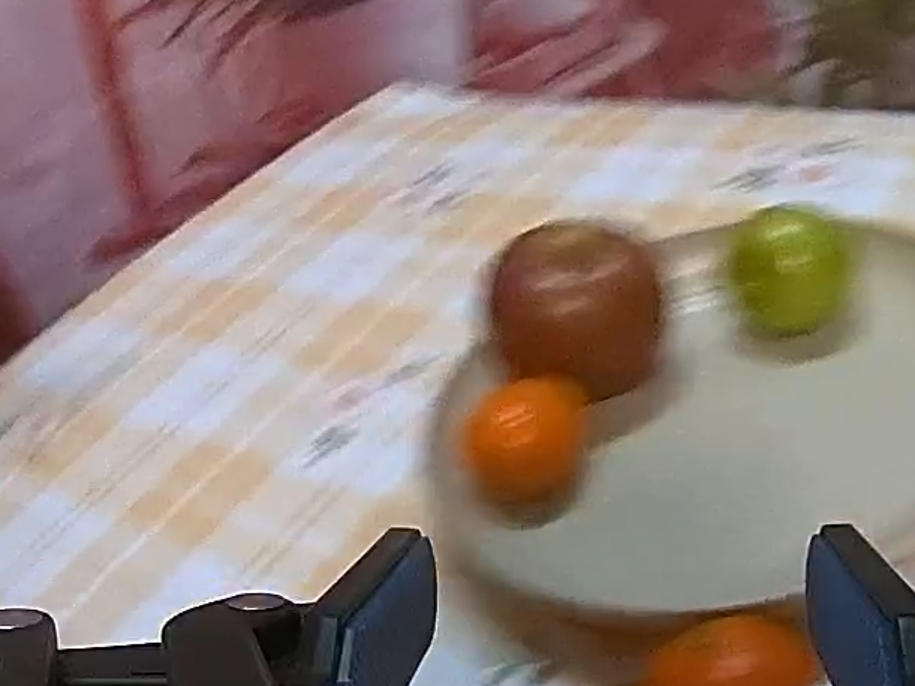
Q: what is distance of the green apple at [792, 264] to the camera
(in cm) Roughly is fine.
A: 37 cm
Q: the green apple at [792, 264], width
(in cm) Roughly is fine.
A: 4 cm
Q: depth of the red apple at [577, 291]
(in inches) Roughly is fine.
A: 14 in
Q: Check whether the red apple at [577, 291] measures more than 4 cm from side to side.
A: yes
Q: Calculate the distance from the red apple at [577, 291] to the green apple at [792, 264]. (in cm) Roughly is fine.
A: 7 cm
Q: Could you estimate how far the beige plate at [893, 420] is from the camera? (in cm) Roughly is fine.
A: 34 cm
